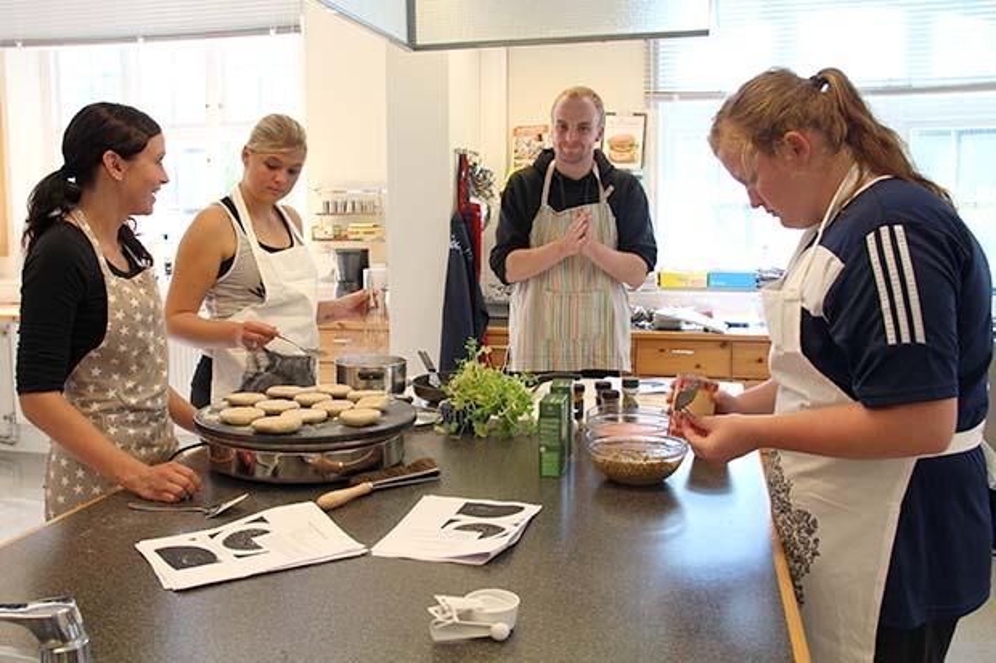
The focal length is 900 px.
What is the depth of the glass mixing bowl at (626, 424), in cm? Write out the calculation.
Opposite edges: (586, 426), (668, 421)
Actual size ≈ 16.9 cm
Size in the image = sqrt((668 - 586)^2 + (426 - 421)^2) = 82 px
Depth = focal length * actual size / size in the image = 900 * 16.9 / 82 = 185.5 cm
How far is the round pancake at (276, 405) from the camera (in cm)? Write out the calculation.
Opposite edges: (254, 406), (299, 406)
Actual size ≈ 8.5 cm
Size in the image = 299 - 254 = 45 px
Depth = focal length * actual size / size in the image = 900 * 8.5 / 45 = 170.0 cm
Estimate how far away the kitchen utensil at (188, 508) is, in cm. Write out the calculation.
Opposite edges: (128, 507), (248, 497)
Actual size ≈ 20.1 cm
Size in the image = sqrt((248 - 128)^2 + (507 - 497)^2) = 120 px
Depth = focal length * actual size / size in the image = 900 * 20.1 / 120 = 150.8 cm
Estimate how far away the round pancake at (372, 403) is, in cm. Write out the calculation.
Opposite edges: (357, 400), (388, 404)
Actual size ≈ 6.3 cm
Size in the image = sqrt((388 - 357)^2 + (404 - 400)^2) = 31 px
Depth = focal length * actual size / size in the image = 900 * 6.3 / 31 = 182.9 cm
